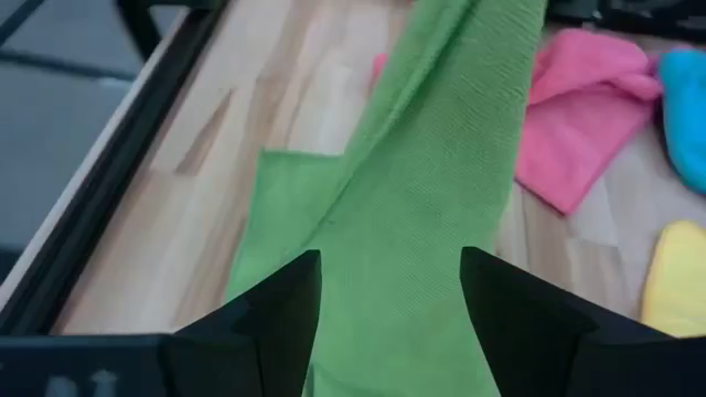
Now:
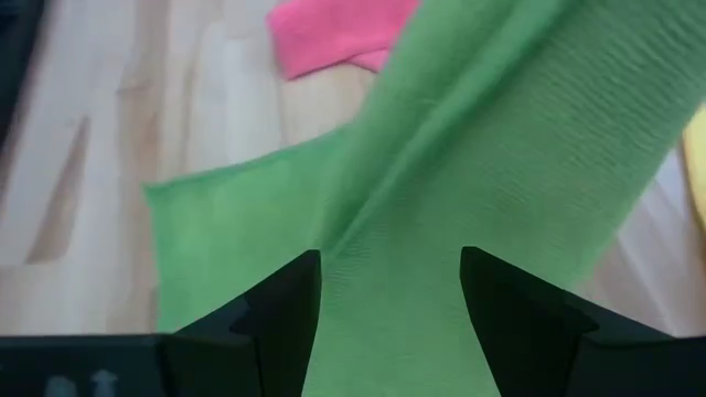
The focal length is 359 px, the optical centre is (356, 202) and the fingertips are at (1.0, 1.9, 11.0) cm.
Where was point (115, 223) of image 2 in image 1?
[232, 166]
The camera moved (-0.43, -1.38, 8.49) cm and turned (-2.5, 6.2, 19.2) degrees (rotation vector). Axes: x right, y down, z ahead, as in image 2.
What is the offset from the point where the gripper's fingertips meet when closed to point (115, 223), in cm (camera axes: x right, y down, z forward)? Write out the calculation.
In image 1: (232, 166)
Lens distortion: small
With the camera's turn undone = (232, 166) rotated by (2.5, -6.2, -19.2) degrees = (179, 200)
Parallax in x = 179 − 115 = 64 px
Pixels from centre = 179 − 356 = -177 px
Depth = (focal length × move right − pixels from centre × move ahead) ÷ parallax = (359 × (-0.43) − (-177) × 8.49) ÷ 64 = (-154.37 − (-1502.73)) ÷ 64 = 1348.36 ÷ 64 = 21.1 cm
Right of the camera = (x − centre x) × depth ÷ focal length = (115 − 356) × 21.1 ÷ 359 = -14.2 cm
Down from the camera = (y − centre y) × depth ÷ focal length = (223 − 202) × 21.1 ÷ 359 = 1.2 cm
From the fingertips = (right, down, depth) − fingertips = (-14.2, 1.2, 21.1) − (1.0, 1.9, 11.0) = (-15.2, -0.7, 10.1) cm
Between the fingers? no
